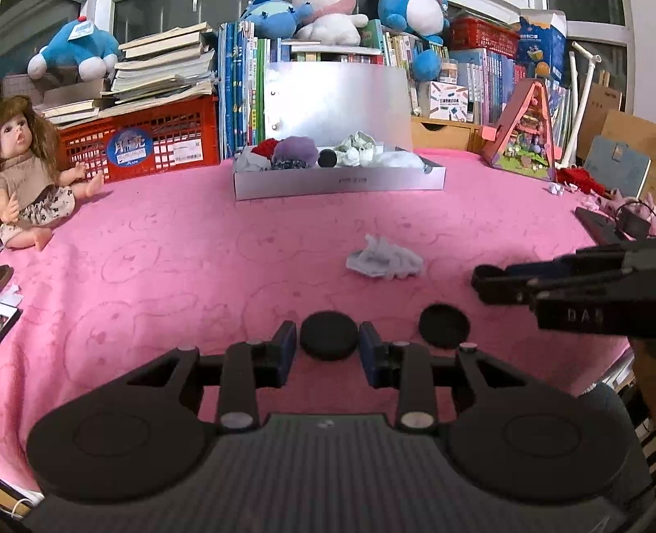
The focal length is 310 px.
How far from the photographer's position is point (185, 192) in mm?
415

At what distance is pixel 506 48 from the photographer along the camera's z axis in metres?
0.642

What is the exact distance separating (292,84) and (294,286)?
0.512 m

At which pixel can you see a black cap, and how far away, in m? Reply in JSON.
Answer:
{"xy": [326, 158], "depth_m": 0.501}

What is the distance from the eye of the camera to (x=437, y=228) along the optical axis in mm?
314

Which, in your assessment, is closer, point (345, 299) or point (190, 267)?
point (345, 299)

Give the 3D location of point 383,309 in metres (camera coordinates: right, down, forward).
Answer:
(0.037, 0.034, 0.199)

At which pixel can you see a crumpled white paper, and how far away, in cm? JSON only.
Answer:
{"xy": [384, 260], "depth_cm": 23.1}

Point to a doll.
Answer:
[29,176]

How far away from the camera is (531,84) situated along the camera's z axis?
50.6 cm

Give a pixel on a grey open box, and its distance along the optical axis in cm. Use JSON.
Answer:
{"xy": [340, 184], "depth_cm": 39.3}

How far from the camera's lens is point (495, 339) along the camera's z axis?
6.78 inches

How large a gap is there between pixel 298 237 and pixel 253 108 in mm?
420

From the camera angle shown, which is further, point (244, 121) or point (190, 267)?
point (244, 121)

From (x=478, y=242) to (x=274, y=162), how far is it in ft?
1.064

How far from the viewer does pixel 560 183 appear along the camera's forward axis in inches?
23.79

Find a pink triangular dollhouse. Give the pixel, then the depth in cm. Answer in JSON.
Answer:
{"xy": [529, 131], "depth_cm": 57.9}

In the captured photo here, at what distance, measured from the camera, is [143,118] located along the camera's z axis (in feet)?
1.570

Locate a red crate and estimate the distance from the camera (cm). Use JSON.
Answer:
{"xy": [160, 139], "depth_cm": 51.5}

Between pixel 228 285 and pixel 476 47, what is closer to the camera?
pixel 228 285

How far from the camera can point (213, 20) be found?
0.659 meters

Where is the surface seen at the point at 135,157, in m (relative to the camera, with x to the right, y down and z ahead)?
(-0.395, -0.206, 0.513)

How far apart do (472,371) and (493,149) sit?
729 millimetres
